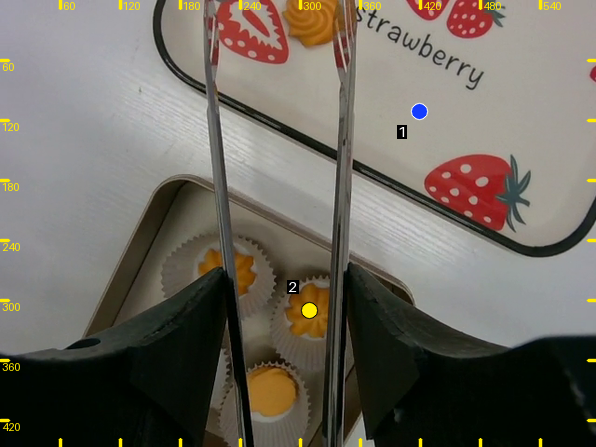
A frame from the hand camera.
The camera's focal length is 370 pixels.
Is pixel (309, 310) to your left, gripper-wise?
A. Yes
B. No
B
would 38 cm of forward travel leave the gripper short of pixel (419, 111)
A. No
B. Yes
A
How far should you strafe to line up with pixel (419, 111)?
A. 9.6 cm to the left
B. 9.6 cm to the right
B
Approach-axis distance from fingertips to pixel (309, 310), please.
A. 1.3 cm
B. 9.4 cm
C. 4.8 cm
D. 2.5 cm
C
